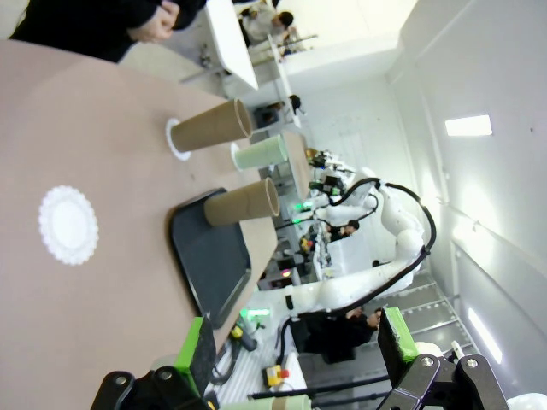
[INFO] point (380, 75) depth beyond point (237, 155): 3.77m.
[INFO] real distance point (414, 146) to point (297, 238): 3.12m.
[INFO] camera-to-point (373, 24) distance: 3.71m.
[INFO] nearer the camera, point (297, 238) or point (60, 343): Point (60, 343).
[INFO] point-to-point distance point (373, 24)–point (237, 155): 3.97m.
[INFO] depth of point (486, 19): 1.67m.
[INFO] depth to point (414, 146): 4.53m.
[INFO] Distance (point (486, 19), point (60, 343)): 2.86m.
